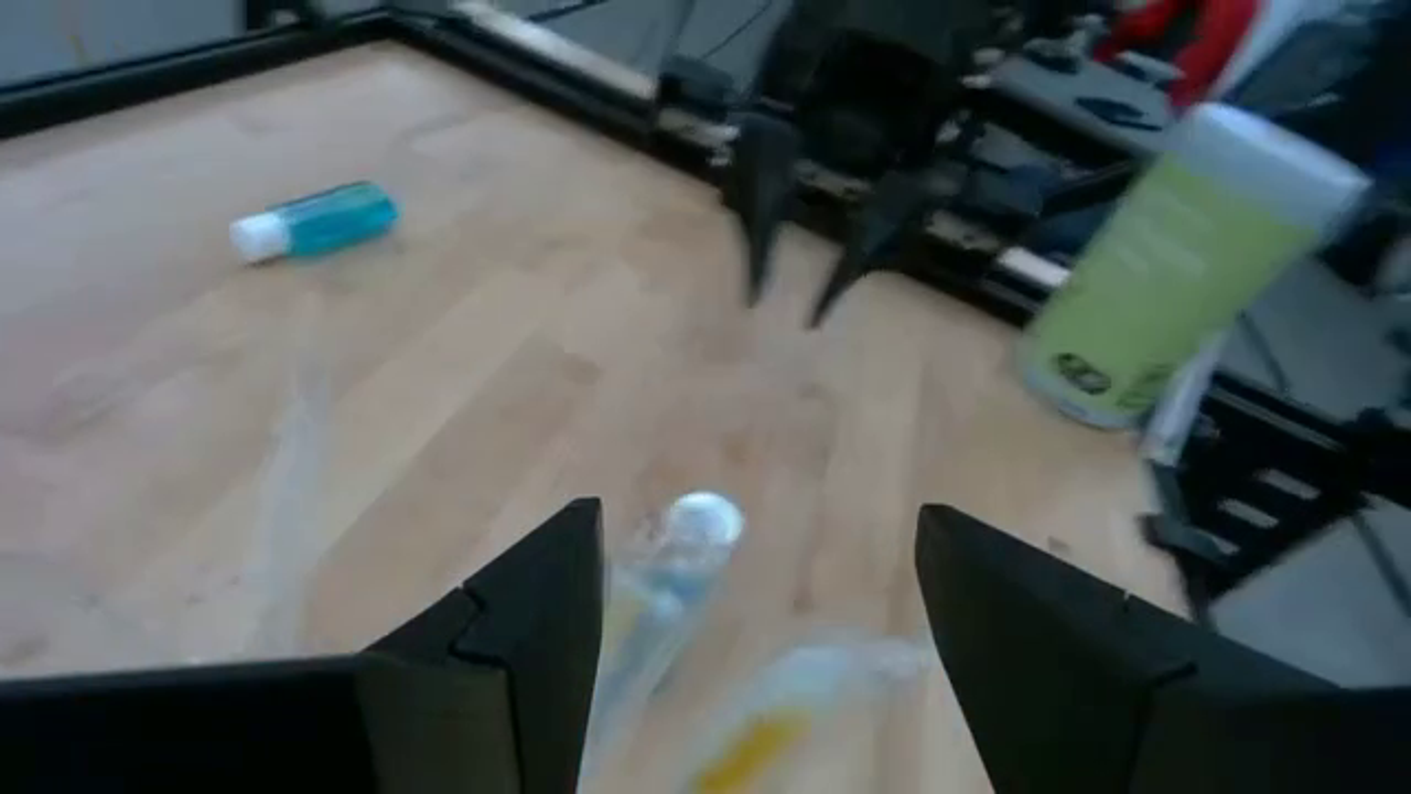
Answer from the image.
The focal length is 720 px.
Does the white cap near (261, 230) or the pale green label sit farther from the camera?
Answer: pale green label
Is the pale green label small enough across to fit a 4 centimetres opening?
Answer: no
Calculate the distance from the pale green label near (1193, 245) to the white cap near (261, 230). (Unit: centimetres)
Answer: 55.7
